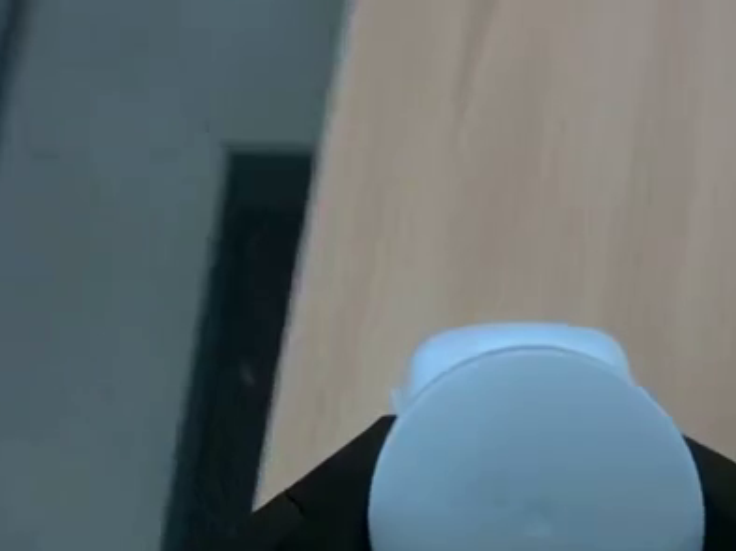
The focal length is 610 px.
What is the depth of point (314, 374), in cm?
22.1
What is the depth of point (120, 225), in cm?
122.2
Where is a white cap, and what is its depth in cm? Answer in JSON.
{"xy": [537, 490], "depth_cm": 7.3}
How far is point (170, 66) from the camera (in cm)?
126.2
